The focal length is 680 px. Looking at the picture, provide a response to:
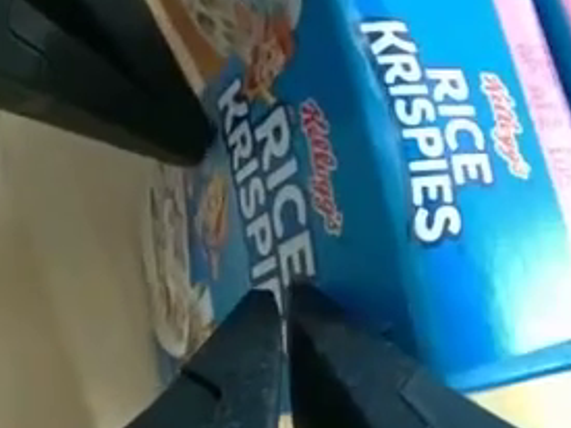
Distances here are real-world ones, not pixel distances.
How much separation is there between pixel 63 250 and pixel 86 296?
0.02m

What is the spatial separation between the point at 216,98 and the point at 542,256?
0.07 metres

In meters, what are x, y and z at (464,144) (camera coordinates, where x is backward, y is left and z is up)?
(-0.105, -0.027, 0.011)

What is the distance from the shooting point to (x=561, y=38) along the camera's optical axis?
122 millimetres

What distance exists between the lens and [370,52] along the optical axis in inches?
4.09

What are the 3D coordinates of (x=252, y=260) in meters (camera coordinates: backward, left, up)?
(-0.131, 0.007, -0.009)

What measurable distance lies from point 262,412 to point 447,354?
0.04m

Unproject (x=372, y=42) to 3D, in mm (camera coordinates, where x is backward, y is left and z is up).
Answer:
(-105, -13, 26)

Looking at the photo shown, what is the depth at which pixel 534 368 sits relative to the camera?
0.324 feet

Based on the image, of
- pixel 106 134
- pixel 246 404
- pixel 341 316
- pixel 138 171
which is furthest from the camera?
pixel 138 171

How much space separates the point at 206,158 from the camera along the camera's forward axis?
14.8 centimetres

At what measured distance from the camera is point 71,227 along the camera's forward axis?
24.4cm

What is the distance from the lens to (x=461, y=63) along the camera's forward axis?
0.11 meters

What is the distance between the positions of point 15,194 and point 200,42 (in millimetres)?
90

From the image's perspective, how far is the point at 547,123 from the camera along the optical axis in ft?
0.37

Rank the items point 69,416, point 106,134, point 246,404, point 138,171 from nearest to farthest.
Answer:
point 246,404, point 106,134, point 69,416, point 138,171

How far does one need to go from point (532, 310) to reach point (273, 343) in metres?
0.04

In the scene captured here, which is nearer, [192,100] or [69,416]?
[192,100]

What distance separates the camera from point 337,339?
84mm

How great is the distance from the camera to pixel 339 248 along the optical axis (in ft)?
0.35

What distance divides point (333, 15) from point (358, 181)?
2.7 centimetres

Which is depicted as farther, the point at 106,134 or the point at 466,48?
the point at 106,134
